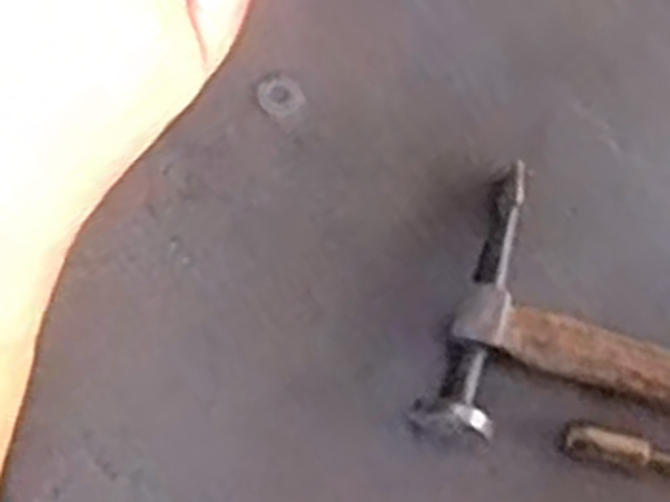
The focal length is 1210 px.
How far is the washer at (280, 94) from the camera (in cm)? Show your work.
Opposite edges: (256, 97), (305, 98)
True size ≈ 2.7 cm
Size in pixels = √((305 - 256)² + (98 - 97)²) = 49 px
Depth = focal length × true size / size in pixels = 1210 × 2.7 / 49 = 66.7 cm
